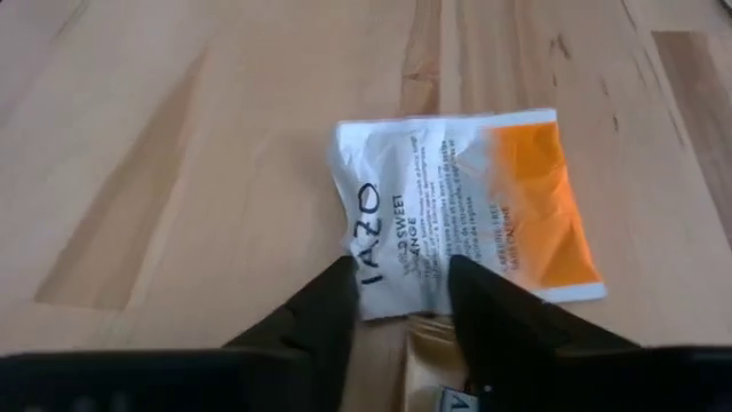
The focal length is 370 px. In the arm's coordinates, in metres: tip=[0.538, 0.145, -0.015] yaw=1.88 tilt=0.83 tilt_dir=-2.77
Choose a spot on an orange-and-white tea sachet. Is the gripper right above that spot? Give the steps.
Orange-and-white tea sachet: pixel (458, 218)
Where the gripper would land: (408, 268)
Gap right in the image ≈ 0.012 m
Gap up in the image ≈ 0.006 m
Image right, in the arm's axes = (cos(yaw), sin(yaw)) = (cos(1.88), sin(1.88)) = (-0.304, 0.953)
Image up, in the arm's axes = (-sin(yaw), cos(yaw)) = (-0.953, -0.304)
Move = gap right × image right + gap up × image up = 0.012 × (-0.304, 0.953) + 0.006 × (-0.953, -0.304) = (-0.009, 0.010) m
Goal = tip + move = (0.538, 0.145) + (-0.009, 0.010) = (0.529, 0.155) m
Length of the move = √((-0.009)² + 0.010²) = 0.013 m
Lined up (within 0.02 m)? 0.013 < 0.02, so yes
